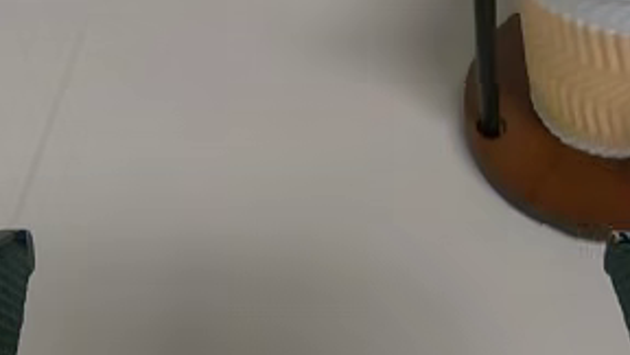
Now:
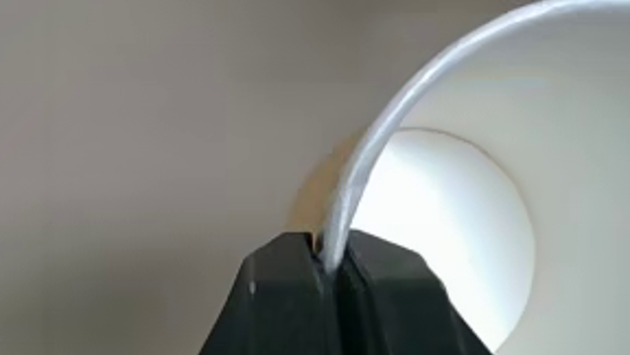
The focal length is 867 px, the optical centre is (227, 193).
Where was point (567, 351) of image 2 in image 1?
out of view
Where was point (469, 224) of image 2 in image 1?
out of view
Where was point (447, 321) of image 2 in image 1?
on the gripper
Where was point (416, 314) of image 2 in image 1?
on the gripper
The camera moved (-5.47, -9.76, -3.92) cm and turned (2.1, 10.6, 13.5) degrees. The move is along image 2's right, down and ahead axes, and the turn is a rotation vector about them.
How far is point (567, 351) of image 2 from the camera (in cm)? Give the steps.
Same point in image 1: out of view, so can't triangulate
Depth by eye ~ 14.8 cm
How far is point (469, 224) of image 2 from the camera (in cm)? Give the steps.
Same point in image 1: out of view, so can't triangulate
Depth by eye ~ 15.8 cm
